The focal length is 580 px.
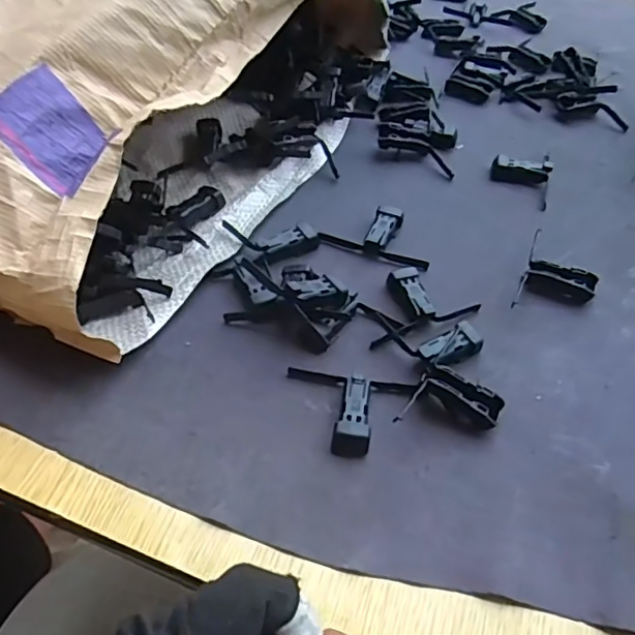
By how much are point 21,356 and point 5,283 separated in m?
0.060

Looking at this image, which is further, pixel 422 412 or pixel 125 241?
pixel 125 241

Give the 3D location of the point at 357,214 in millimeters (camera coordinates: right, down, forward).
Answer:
(31, -81, 460)

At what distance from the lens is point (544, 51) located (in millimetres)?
645

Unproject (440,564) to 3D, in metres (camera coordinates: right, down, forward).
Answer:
(0.060, 0.121, 0.286)

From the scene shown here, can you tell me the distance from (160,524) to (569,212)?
1.256 ft

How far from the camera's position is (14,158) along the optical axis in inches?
13.11

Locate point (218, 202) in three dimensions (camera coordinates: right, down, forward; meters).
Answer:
(-0.076, -0.089, 0.448)

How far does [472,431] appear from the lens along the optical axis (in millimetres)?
340

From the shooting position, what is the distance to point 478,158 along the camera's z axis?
521mm

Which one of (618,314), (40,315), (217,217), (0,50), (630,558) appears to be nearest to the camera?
(630,558)

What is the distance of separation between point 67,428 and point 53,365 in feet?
0.159

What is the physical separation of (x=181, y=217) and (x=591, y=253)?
306mm

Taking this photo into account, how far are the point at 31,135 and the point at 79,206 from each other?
5.9 centimetres

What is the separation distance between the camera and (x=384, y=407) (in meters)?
0.346

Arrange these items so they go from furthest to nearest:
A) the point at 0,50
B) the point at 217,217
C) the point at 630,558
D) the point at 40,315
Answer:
the point at 217,217, the point at 0,50, the point at 40,315, the point at 630,558

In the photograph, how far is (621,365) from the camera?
0.372 metres

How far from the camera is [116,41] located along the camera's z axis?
366mm

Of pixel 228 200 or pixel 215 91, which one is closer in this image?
pixel 215 91

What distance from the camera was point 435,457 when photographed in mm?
327

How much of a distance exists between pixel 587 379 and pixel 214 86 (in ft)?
1.024

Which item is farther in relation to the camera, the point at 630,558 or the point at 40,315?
the point at 40,315

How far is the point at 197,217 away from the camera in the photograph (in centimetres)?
44.1
